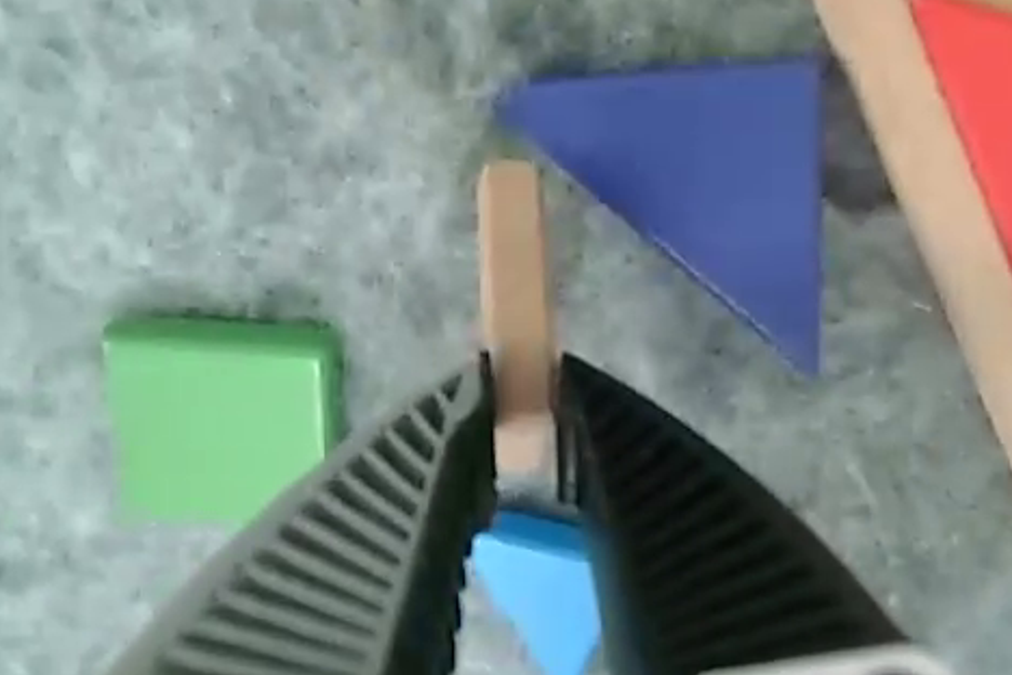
Viewed upside down, would the small triangle at (703, 154) look lower in the photo than the light blue triangle at (530, 559)?
Answer:
yes
A caption banner slides in from one edge of the photo. From which edge, top or bottom, must it come to cover the light blue triangle at (530, 559) before the green square?
Answer:
bottom
Reading the scene left to right like a line of text, which comes first, the green square or the small triangle at (703, 154)?
Answer:
the green square
Pulling a string tight with the green square as the anchor and the small triangle at (703, 154) as the far end, which way does it stretch in the image, left or right?
Answer:
right
